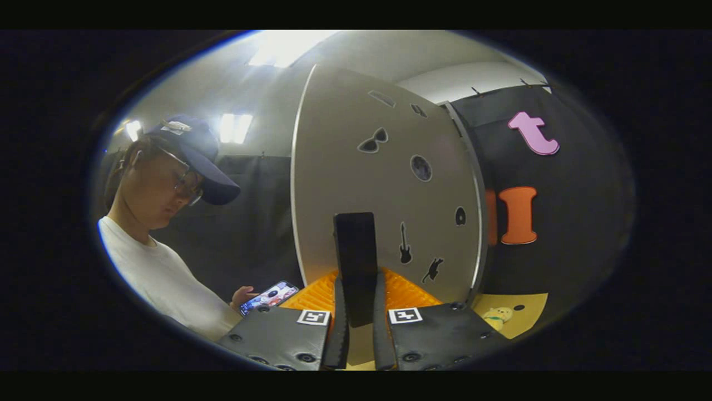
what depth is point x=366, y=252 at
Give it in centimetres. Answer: 12.6
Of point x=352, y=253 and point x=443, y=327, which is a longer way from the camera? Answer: point x=352, y=253
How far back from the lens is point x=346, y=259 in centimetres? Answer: 12.0
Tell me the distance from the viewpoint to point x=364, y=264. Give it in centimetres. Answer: 12.5
